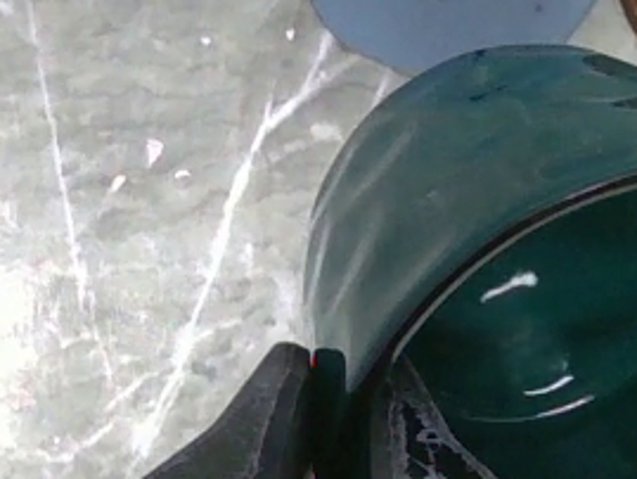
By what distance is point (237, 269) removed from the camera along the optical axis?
0.301m

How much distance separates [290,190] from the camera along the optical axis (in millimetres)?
297

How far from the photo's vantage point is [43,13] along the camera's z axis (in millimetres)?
270

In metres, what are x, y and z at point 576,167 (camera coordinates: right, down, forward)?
(0.030, -0.008, 0.115)

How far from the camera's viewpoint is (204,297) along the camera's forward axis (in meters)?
0.302

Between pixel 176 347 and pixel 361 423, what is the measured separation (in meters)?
0.196

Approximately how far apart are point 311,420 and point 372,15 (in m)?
0.185

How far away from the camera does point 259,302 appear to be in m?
0.305

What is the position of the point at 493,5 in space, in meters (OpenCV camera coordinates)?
(0.051, -0.067, 0.290)

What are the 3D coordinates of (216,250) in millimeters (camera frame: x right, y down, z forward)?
(-29, 3, 298)

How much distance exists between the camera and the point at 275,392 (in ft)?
0.393

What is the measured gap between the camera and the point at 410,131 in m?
0.151

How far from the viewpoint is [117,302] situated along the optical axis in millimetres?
297

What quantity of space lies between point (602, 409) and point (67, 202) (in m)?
0.164

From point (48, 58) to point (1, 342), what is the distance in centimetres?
8.1

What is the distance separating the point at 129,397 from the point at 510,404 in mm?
153

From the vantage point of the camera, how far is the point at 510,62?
161 millimetres

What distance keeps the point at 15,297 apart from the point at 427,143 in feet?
0.593
